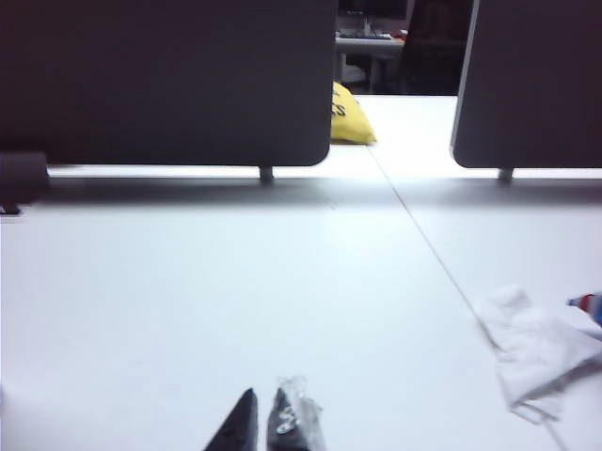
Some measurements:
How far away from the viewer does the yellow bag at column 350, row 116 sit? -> About 90.8 cm
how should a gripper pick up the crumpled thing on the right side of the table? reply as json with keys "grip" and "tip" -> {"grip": "pinch a raised fold gently from above", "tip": "it looks thin and soft, so close lightly and lift slowly to avoid tearing it"}
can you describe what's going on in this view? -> the camera looks across a bright white tabletop with dark panels standing along it and a gripper tip poking in at the bottom. a crumpled white piece of tissue or cloth lies on the right near a small, partly visible item with red and blue on it. through the gap between the panels there's something yellow with dark lettering, and what looks like another desk further back.
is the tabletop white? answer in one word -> yes
